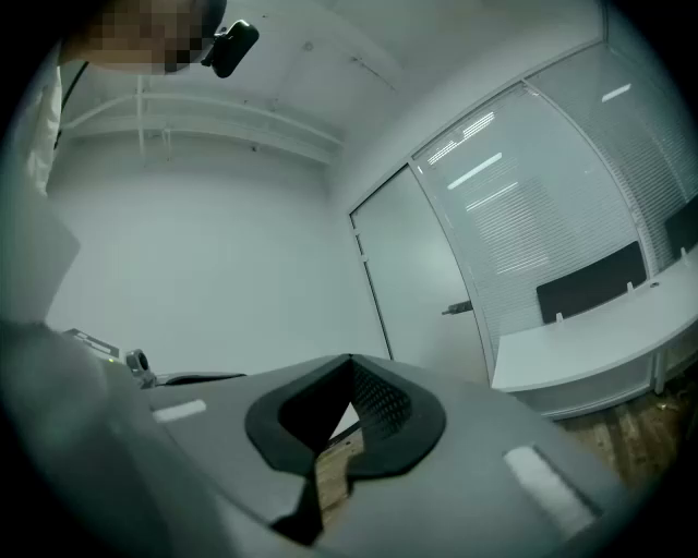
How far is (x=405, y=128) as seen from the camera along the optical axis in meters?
1.227

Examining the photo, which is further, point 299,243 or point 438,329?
point 299,243

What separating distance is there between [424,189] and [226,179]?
1.976m

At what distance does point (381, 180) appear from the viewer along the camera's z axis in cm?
148.9

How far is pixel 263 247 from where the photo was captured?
1.431 meters

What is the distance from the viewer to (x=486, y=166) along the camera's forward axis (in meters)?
0.803

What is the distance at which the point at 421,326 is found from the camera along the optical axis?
4.139ft

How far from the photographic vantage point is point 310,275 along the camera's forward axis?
1634 millimetres

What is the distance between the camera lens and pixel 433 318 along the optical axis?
1183 mm

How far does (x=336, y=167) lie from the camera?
2.053 meters

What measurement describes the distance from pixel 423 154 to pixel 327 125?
4.996 ft

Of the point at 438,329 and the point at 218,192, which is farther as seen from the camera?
the point at 218,192

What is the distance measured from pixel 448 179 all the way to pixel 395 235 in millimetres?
643

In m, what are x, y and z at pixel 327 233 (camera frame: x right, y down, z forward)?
(-0.288, -0.507, 1.963)

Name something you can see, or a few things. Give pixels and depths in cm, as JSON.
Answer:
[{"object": "door", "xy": [420, 273], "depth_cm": 126.7}]

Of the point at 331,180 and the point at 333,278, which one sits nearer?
the point at 333,278

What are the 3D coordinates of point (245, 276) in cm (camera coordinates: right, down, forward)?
(-89.6, 1.0, 125.9)

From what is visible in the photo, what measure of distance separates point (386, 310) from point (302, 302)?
0.798m
